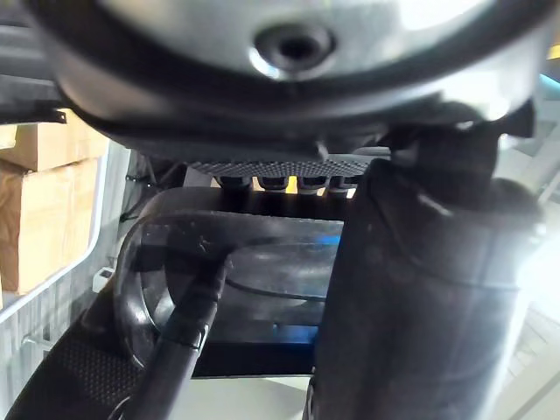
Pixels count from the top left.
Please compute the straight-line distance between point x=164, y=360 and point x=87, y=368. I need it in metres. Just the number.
0.064
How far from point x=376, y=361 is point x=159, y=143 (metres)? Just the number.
0.074
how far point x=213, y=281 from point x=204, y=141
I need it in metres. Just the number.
0.088
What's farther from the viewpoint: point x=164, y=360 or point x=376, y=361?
point x=164, y=360
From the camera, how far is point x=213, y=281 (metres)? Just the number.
0.129
